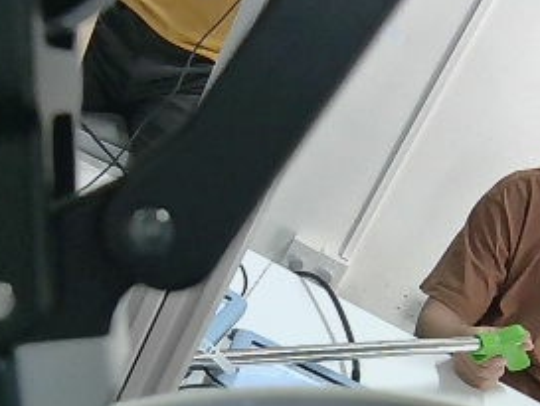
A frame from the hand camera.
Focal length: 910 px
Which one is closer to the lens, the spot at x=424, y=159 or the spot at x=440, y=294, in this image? spot at x=440, y=294
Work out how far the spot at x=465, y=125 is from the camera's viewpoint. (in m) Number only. 2.44
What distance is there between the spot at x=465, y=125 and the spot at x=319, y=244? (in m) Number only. 0.51
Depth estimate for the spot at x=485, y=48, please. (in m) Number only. 2.38
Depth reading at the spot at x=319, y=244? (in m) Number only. 2.59
